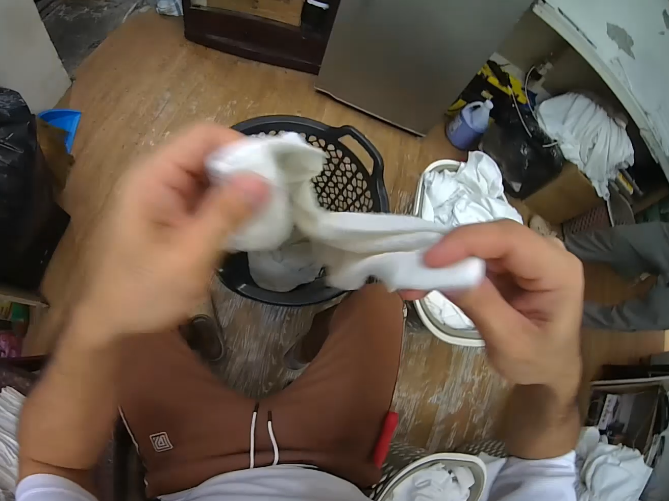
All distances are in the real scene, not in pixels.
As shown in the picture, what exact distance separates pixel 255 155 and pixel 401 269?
0.303 ft

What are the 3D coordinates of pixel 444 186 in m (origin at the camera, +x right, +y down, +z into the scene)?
(0.269, -0.152, 0.708)

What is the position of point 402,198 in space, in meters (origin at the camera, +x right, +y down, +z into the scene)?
(0.272, -0.203, 1.206)

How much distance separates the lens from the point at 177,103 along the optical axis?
3.392 ft

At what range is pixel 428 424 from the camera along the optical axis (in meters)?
0.969

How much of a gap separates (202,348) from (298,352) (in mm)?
272

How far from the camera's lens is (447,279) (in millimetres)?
138

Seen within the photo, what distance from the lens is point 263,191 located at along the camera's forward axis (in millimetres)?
145

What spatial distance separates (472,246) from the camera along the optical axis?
5.18 inches

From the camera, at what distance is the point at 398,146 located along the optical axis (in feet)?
4.129

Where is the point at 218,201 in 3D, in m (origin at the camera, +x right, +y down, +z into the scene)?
(-0.053, -0.023, 0.136)

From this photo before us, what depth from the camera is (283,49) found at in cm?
113.4

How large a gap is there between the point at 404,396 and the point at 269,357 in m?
0.492

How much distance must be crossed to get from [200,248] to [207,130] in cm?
5.7

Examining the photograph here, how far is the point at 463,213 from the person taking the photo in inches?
25.78

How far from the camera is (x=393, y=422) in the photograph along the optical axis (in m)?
0.474

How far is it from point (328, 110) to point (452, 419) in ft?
4.358
